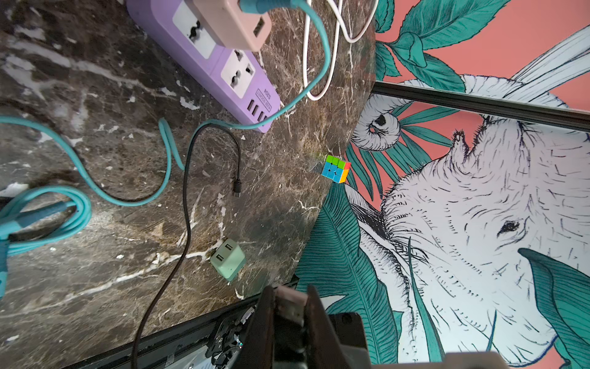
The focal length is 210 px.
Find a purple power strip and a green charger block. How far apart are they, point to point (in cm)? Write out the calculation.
Purple power strip: at (203, 58), depth: about 16.4 cm
Green charger block: at (228, 259), depth: about 29.4 cm
Offset in the image plane: about 19.7 cm
Depth offset = 29.4 - 16.4 = 13.0 cm
Distance = sqrt(offset in the image plane^2 + depth offset^2) = sqrt(19.7^2 + 13.0^2) = 23.6 cm
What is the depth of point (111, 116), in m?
0.151
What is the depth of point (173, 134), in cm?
19.4
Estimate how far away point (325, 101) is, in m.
0.446
